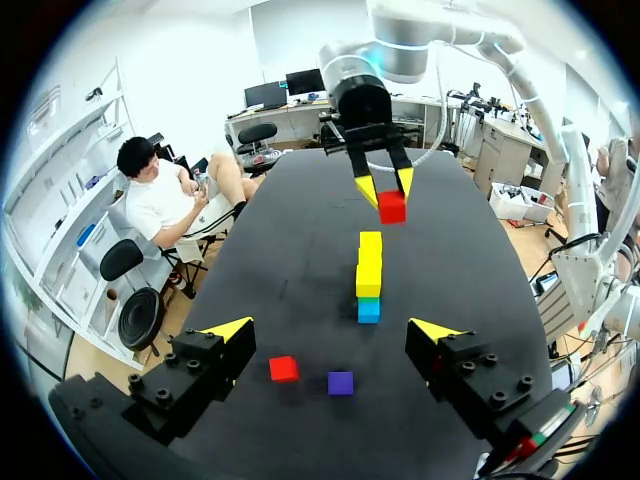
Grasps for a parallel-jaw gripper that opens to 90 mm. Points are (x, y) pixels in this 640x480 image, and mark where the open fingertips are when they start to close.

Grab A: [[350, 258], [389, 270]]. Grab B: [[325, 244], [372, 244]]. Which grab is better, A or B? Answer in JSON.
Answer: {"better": "A", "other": "finger_hits_object"}

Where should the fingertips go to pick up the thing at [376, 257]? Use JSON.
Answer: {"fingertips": [[351, 269], [386, 271]]}

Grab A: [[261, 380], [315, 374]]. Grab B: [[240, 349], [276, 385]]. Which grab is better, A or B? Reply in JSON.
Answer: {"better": "A", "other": "finger_hits_object"}

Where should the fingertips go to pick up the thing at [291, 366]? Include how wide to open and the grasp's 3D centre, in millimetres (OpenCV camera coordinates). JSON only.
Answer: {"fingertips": [[268, 373], [305, 368]], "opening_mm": 53, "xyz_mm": [-59, 175, 249]}

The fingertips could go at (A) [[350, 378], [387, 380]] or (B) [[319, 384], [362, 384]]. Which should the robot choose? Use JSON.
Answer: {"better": "B", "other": "finger_hits_object"}

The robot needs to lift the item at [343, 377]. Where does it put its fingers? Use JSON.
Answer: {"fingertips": [[322, 385], [360, 384]]}

